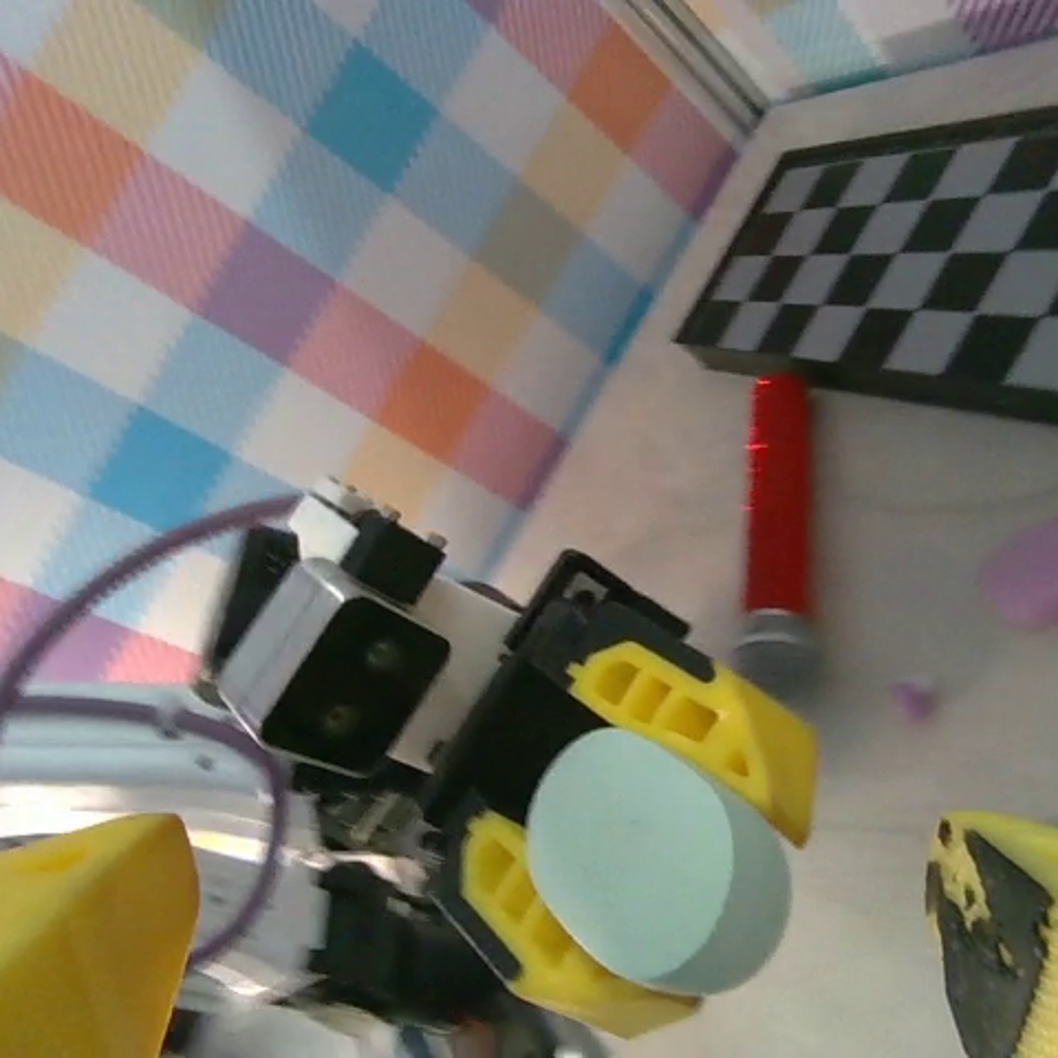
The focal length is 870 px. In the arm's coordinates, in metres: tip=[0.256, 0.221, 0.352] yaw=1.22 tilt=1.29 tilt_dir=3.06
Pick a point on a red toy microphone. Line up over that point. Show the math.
Red toy microphone: pixel (779, 649)
Spot straight below the gripper: right of the image
Gap right in the image ≈ -0.117 m
Gap up in the image ≈ 0.229 m
Image right, in the arm's axes = (cos(yaw), sin(yaw)) = (cos(1.22), sin(1.22)) = (0.344, 0.939)
Image up, in the arm's axes = (-sin(yaw), cos(yaw)) = (-0.939, 0.344)
Move = gap right × image right + gap up × image up = -0.117 × (0.344, 0.939) + 0.229 × (-0.939, 0.344) = (-0.255, -0.031) m
Goal = tip + move = (0.256, 0.221) + (-0.255, -0.031) = (0.001, 0.190) m
Distance to move = √((-0.255)² + (-0.031)²) = 0.257 m
Lined up already (within 0.02 m)? 0.257 ≥ 0.02, so no
